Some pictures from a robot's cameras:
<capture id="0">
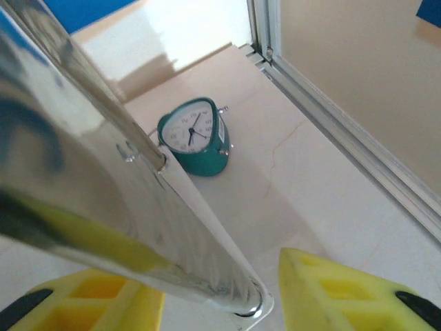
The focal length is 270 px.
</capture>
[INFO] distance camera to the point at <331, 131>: 356 millimeters.
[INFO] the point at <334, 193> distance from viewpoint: 302 millimeters.
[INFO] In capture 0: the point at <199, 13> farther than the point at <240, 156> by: 53 millimeters.
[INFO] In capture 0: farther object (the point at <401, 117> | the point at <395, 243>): The point at <401, 117>.
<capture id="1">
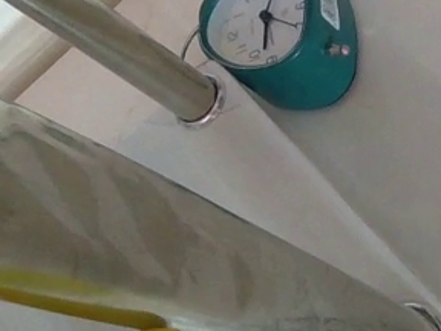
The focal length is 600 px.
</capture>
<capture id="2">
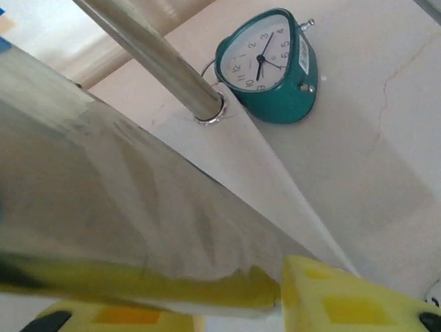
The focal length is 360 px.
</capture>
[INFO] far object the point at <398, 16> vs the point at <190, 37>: The point at <190, 37>.
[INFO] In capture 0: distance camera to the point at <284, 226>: 296 millimeters.
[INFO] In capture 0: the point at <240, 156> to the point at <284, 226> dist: 106 millimeters.
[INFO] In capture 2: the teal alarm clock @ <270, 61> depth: 287 millimeters.
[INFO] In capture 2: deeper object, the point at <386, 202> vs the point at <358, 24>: The point at <358, 24>.
